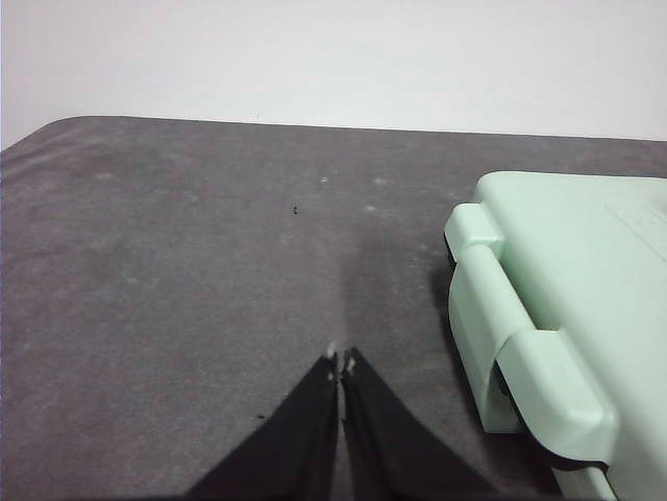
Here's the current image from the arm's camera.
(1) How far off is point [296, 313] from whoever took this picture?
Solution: About 32.9 cm.
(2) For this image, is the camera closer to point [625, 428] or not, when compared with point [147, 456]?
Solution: Yes.
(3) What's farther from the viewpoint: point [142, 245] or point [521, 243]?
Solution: Point [142, 245].
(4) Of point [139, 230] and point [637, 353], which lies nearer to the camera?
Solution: Point [637, 353].
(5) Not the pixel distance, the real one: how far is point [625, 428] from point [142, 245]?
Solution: About 35.3 cm.
